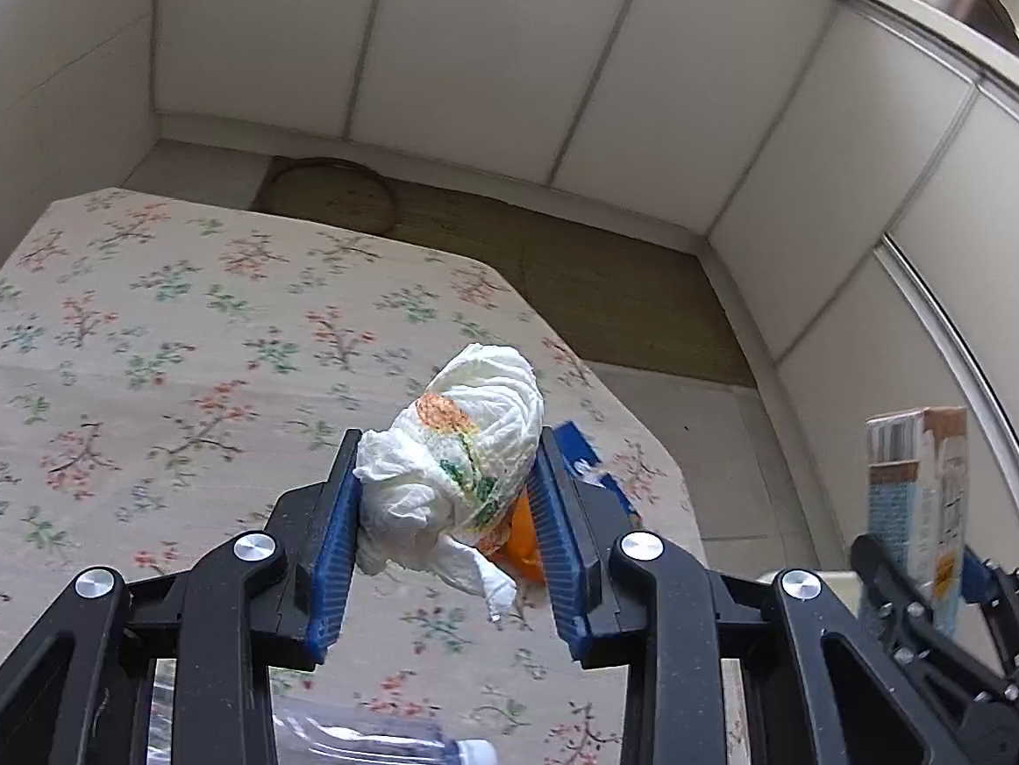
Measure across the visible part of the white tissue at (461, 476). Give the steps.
Physical size ~ 3.5 cm
Opposite edges: (356, 459), (522, 486)
Apparent size = sqrt((522 - 356)**2 + (486 - 459)**2) = 168 px
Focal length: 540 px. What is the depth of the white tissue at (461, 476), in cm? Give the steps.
Depth = focal length * physical size / apparent size = 540 * 3.5 / 168 = 11.2 cm
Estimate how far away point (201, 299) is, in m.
0.383
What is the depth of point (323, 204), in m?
0.946
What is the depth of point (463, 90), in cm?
89.8
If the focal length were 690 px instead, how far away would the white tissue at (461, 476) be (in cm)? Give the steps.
Depth = focal length * physical size / apparent size = 690 * 3.5 / 168 = 14.4 cm
